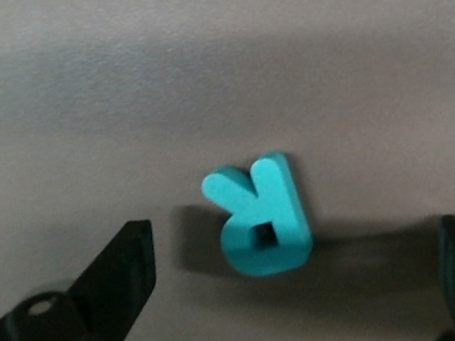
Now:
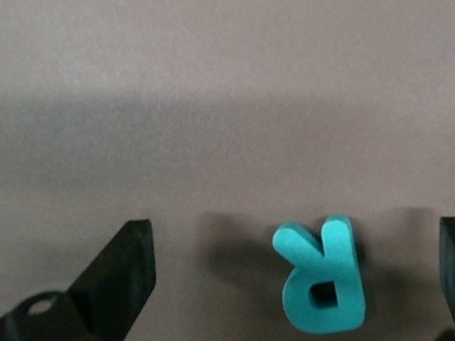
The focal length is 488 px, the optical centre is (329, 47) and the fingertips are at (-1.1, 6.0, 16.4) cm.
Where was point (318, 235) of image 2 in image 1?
[249, 176]
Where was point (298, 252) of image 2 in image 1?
[230, 196]
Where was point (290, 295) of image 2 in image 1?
[228, 241]
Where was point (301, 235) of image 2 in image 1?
[231, 179]
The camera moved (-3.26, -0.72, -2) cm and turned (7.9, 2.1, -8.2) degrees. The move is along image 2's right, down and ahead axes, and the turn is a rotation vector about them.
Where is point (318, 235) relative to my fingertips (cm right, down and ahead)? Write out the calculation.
In image 1: (249, 176)
Lens distortion: small
Without the rotation = (249, 176) rotated by (-7.9, -2.1, 8.2) degrees = (203, 237)
Disparity in x = 203 - 318 = -115 px
Pixels from centre = 203 - 329 = -126 px
Depth = (focal length * move right - pixels from centre * move ahead) / disparity = (488 * (-3.26) - (-126) * (-2)) / (-115) = (-1590.88 - 252) / (-115) = -1842.88 / (-115) = 16.0 cm
Right of the camera = (x - centre x) * depth / focal length = (318 - 329) * 16.0 / 488 = -0.4 cm
Down from the camera = (y - centre y) * depth / focal length = (235 - 47) * 16.0 / 488 = 6.2 cm
Offset = (right, down, depth) - fingertips = (-0.4, 6.2, 16.0) - (-1.1, 6.0, 16.4) = (0.7, 0.2, -0.4) cm
Between the fingers? yes
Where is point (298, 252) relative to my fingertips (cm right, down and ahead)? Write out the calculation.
In image 1: (230, 196)
Lens distortion: small
Without the rotation = (230, 196) rotated by (-7.9, -2.1, 8.2) degrees = (179, 256)
Disparity in x = 179 - 298 = -119 px
Pixels from centre = 179 - 329 = -150 px
Depth = (focal length * move right - pixels from centre * move ahead) / disparity = (488 * (-3.26) - (-150) * (-2)) / (-119) = (-1590.88 - 300) / (-119) = -1890.88 / (-119) = 15.9 cm
Right of the camera = (x - centre x) * depth / focal length = (298 - 329) * 15.9 / 488 = -1.0 cm
Down from the camera = (y - centre y) * depth / focal length = (252 - 47) * 15.9 / 488 = 6.7 cm
Offset = (right, down, depth) - fingertips = (-1.0, 6.7, 15.9) - (-1.1, 6.0, 16.4) = (0.1, 0.7, -0.5) cm
Between the fingers? yes
